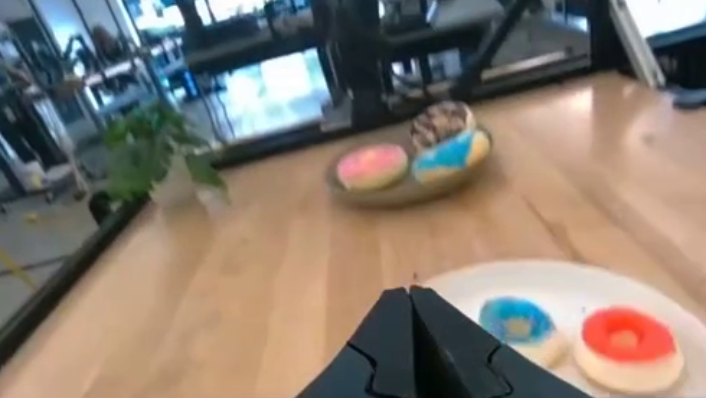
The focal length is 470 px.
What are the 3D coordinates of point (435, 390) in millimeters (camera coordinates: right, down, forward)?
(14, 32, 77)

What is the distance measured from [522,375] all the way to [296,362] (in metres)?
0.29

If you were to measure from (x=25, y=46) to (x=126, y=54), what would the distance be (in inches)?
27.20

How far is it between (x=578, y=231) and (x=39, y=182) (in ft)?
13.16

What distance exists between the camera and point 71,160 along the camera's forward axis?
3594 mm

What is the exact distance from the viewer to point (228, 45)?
109.7 cm

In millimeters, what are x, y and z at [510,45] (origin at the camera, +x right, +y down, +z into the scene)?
(248, -241, 739)

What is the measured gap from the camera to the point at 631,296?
0.872 ft

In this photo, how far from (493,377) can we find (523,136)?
0.54 meters

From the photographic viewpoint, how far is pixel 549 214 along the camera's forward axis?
39.7 centimetres

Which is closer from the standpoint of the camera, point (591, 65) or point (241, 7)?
point (591, 65)

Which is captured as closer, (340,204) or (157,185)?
(340,204)

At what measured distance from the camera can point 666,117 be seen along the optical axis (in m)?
0.49

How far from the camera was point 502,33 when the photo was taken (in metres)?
0.70

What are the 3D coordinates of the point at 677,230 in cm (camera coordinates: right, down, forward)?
(23.6, 2.3, 33.2)

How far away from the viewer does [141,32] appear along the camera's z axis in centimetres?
386.8

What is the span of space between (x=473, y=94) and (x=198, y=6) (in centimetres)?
70.2

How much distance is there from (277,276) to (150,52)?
3.98 m

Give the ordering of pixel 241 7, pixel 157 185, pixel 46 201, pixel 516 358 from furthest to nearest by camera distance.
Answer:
pixel 46 201 → pixel 241 7 → pixel 157 185 → pixel 516 358

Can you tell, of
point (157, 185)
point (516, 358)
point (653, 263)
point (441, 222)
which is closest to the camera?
point (516, 358)

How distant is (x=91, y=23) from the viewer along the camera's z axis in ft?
12.45

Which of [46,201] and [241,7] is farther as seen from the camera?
[46,201]

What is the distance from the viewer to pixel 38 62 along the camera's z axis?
3.57 meters
